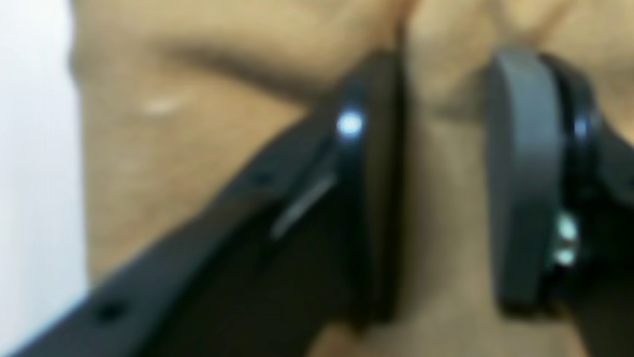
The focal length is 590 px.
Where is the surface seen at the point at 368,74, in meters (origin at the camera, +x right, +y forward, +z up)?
(0.009, 0.102, 0.018)

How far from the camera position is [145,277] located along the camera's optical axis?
72mm

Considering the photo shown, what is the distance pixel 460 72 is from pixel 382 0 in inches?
0.84

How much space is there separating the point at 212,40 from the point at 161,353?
0.219ft

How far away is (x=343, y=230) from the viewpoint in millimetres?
95

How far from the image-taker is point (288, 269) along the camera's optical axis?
0.281ft

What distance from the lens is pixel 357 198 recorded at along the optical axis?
9.1 centimetres

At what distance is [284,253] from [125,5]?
0.062 m

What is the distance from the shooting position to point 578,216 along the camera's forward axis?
0.272ft

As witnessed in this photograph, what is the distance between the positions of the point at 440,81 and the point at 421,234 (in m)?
0.030

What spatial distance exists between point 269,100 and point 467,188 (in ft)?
0.138

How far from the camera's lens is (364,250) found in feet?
0.320

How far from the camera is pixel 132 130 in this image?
0.387 ft

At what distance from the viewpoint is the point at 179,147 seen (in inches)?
4.59

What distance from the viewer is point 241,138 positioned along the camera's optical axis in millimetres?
116

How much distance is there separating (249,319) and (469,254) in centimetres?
4.6

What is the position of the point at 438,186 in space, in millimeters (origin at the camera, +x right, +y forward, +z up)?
(23, 109, -2)

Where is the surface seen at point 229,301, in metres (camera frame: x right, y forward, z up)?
(-0.010, 0.075, -0.014)
